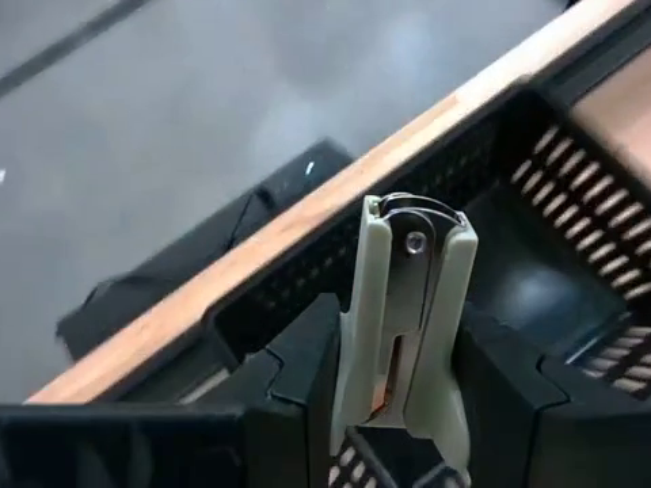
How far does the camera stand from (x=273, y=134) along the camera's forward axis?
3.921ft

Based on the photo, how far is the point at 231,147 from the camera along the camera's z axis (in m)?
1.205

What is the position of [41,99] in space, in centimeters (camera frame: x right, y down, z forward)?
(-84.6, -43.1, 135.1)

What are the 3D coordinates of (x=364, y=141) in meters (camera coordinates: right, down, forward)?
(0.102, -0.266, 1.144)

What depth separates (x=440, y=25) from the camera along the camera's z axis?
1.214 metres

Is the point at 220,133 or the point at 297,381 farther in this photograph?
the point at 220,133

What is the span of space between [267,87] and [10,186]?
0.775 metres

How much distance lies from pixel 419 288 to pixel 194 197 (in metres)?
1.159

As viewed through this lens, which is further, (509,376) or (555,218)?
(555,218)

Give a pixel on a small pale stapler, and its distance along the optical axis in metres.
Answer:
(404, 312), 0.085 metres

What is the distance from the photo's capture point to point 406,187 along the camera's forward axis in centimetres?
15.8

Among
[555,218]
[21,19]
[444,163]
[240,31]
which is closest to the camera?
[444,163]

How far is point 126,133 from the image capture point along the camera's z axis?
49.89 inches

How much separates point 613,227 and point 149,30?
59.71 inches

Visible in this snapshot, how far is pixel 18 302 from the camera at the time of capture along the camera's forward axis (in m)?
1.165

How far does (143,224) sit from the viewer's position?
1176 mm

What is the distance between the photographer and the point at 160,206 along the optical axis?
118.4cm

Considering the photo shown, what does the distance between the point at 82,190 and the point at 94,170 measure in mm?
65
